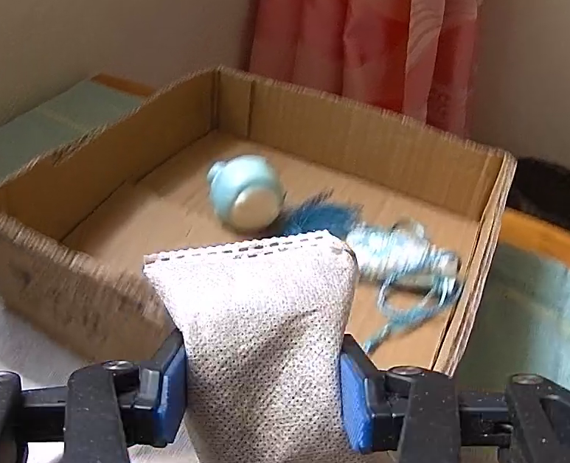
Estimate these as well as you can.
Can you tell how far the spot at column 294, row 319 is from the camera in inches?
About 5.2 inches
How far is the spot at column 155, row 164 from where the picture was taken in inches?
About 16.5 inches
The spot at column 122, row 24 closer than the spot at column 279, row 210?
No
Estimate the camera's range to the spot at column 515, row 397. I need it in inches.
About 3.4 inches
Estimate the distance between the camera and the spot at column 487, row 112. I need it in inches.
About 46.4 inches
